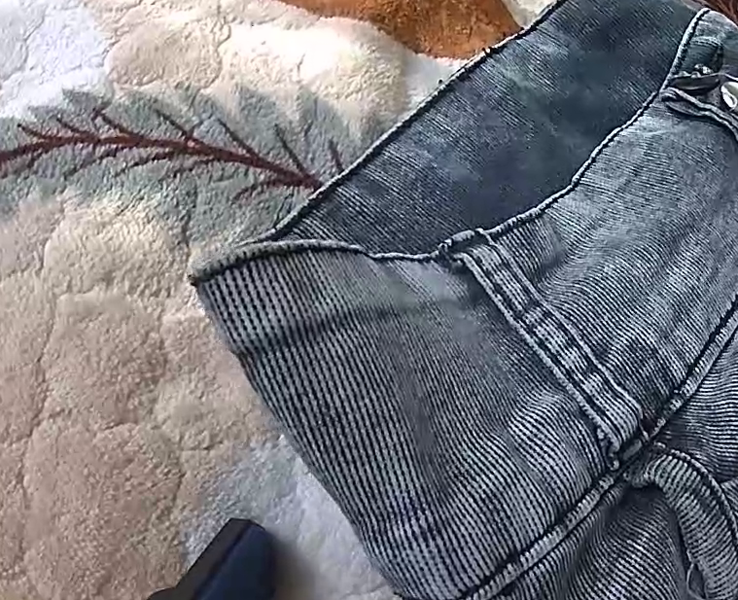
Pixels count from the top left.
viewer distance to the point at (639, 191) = 151 millimeters.
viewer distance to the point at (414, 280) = 120 millimeters.
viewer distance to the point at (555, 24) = 195 millimeters.
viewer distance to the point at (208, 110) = 148 millimeters.
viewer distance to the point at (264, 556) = 104 millimeters.
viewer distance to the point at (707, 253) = 140 millimeters.
